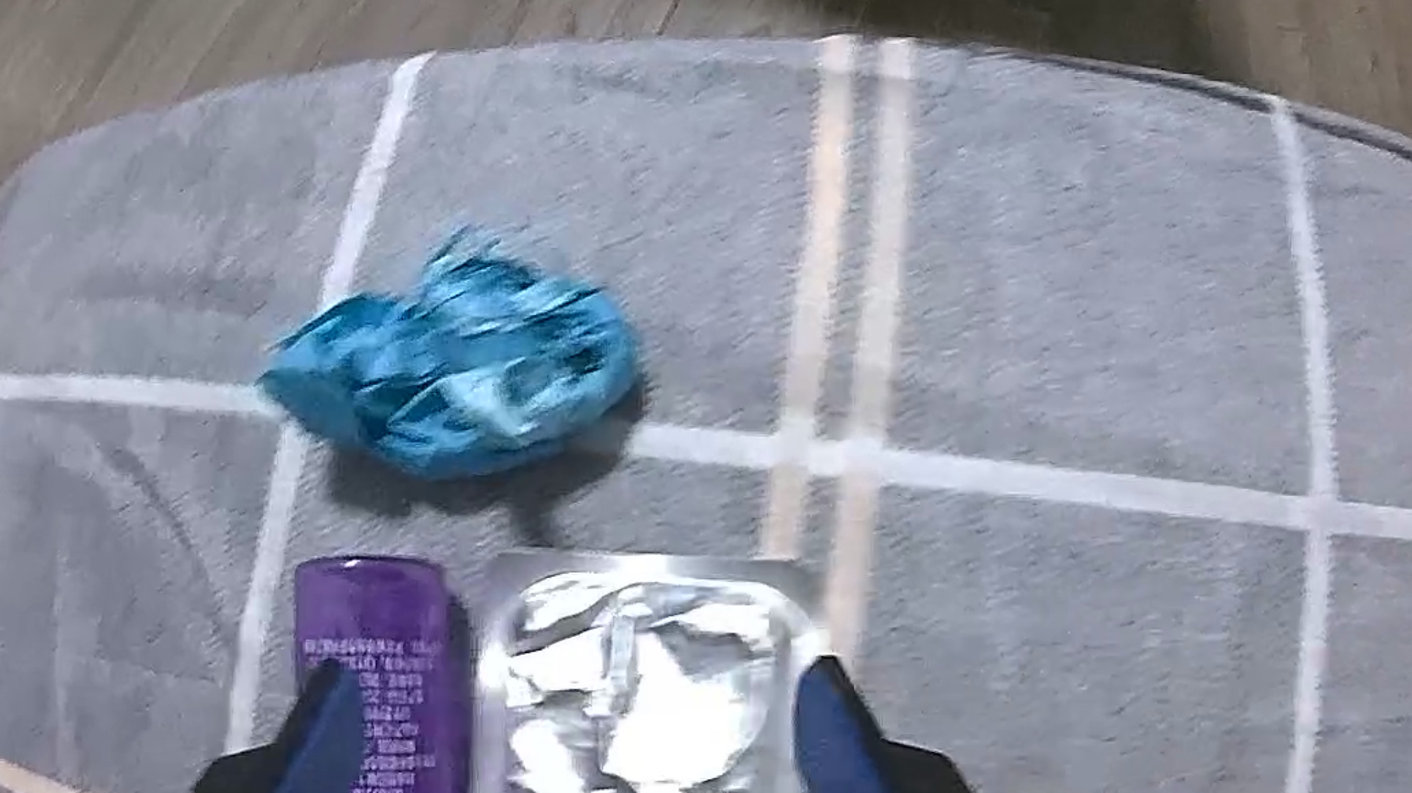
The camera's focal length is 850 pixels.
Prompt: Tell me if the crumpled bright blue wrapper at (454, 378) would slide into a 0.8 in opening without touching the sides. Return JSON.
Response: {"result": false}

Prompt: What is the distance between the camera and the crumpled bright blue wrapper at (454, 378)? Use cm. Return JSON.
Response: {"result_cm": 15.5}

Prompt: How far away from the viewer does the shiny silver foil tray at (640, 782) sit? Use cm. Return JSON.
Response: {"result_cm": 15.3}

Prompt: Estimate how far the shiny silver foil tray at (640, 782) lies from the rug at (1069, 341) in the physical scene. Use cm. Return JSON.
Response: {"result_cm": 13.1}

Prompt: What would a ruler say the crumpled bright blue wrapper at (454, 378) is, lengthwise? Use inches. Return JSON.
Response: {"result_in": 2.6}

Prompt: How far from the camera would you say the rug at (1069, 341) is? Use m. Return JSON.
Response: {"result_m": 0.163}

